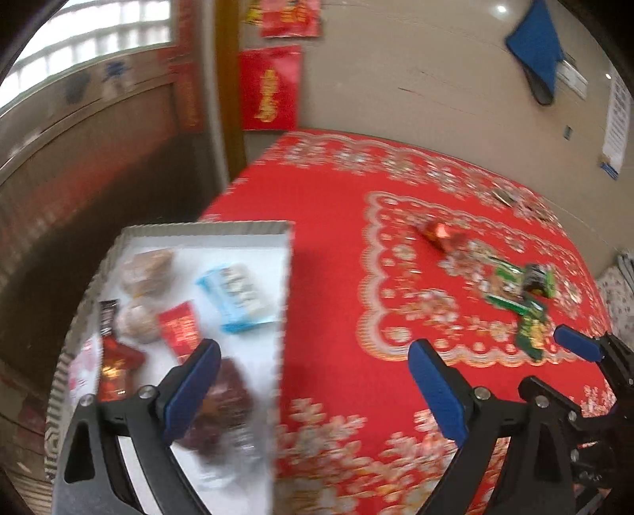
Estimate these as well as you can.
Depth difference? point (389, 166) vs. point (304, 208). -> Estimated 11.5 cm.
Depth difference? point (405, 97) vs. point (344, 433). -> Estimated 32.0 cm.
Depth difference? point (386, 95) vs. point (311, 382). -> Estimated 30.3 cm.
Point (426, 207) is how far from the camera? -> Depth: 35.3 cm.
